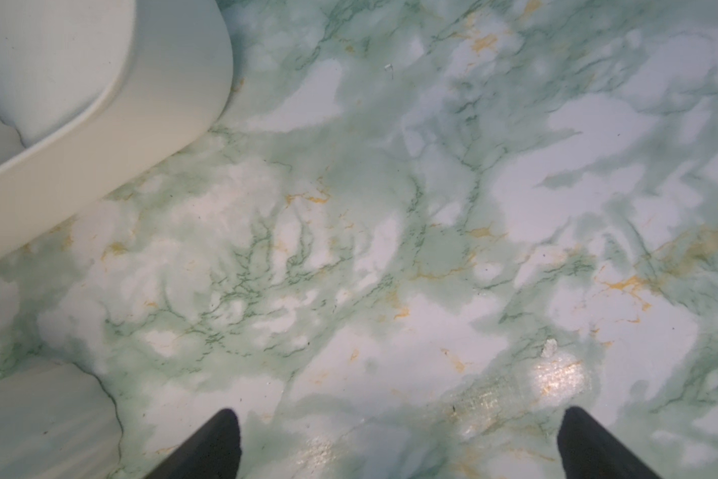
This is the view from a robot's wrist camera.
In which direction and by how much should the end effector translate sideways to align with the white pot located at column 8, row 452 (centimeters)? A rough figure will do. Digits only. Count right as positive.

-21

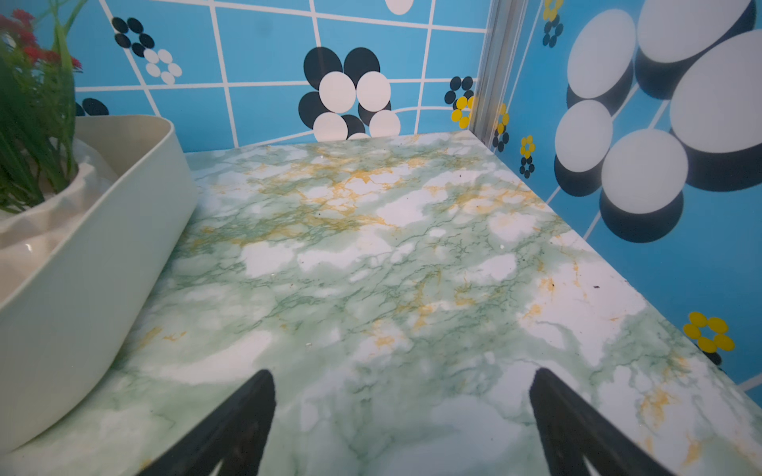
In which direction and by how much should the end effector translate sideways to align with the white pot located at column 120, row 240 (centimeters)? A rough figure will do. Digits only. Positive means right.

-17

